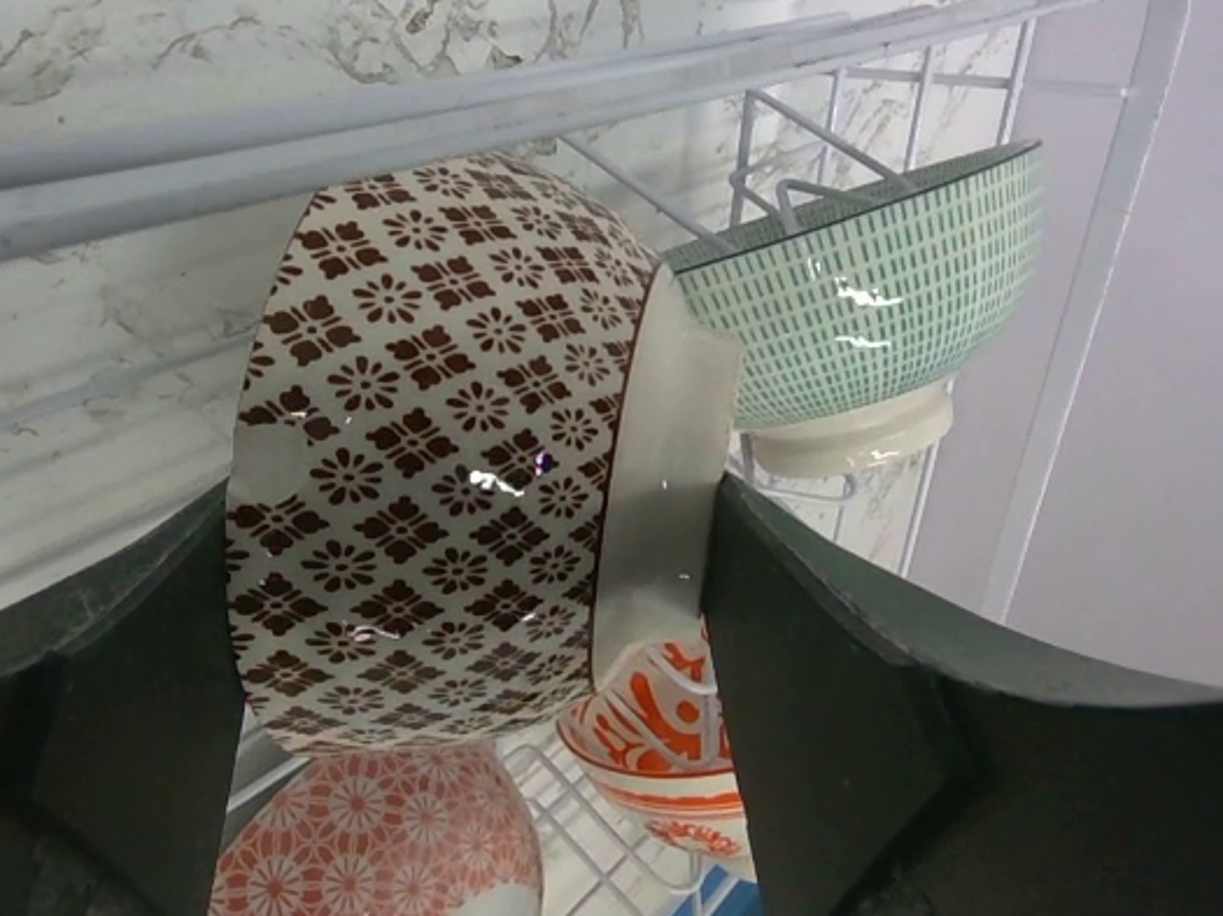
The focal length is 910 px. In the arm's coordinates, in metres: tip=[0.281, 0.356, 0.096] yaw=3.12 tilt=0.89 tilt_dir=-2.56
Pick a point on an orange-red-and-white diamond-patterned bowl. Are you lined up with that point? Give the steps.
Orange-red-and-white diamond-patterned bowl: pixel (406, 833)
Going straight down, the gripper lands at: (480, 490)
Offset right in the image ≈ 0.009 m, after correcting for the viewing angle (in raw pixels, the point is left of the landing spot)
Offset up in the image ≈ -0.119 m
Image right, in the arm's axes = (cos(yaw), sin(yaw)) = (cos(3.12), sin(3.12)) = (-1.000, 0.022)
Image up, in the arm's axes = (-sin(yaw), cos(yaw)) = (-0.022, -1.000)
Move = offset right × image right + offset up × image up = 0.009 × (-1.000, 0.022) + (-0.119) × (-0.022, -1.000) = (-0.006, 0.119) m
Goal = tip + move = (0.281, 0.356) + (-0.006, 0.119) = (0.275, 0.475) m
Length of the move = √((-0.006)² + 0.119²) = 0.119 m
Lined up (within 0.02 m)? 0.119 ≥ 0.02, so no
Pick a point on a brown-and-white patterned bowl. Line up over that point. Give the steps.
Brown-and-white patterned bowl: pixel (483, 413)
Going straight down, the gripper lands at: (480, 490)
Offset right in the image ≈ -0.018 m
Offset up in the image ≈ 0.028 m
Image right, in the arm's axes = (cos(yaw), sin(yaw)) = (cos(3.12), sin(3.12)) = (-1.000, 0.022)
Image up, in the arm's axes = (-sin(yaw), cos(yaw)) = (-0.022, -1.000)
Move = offset right × image right + offset up × image up = -0.018 × (-1.000, 0.022) + 0.028 × (-0.022, -1.000) = (0.017, -0.028) m
Goal = tip + move = (0.281, 0.356) + (0.017, -0.028) = (0.298, 0.328) m
Length of the move = √(0.017² + (-0.028)²) = 0.033 m
Lined up before the move (within 0.02 m)? 0.033 ≥ 0.02, so no
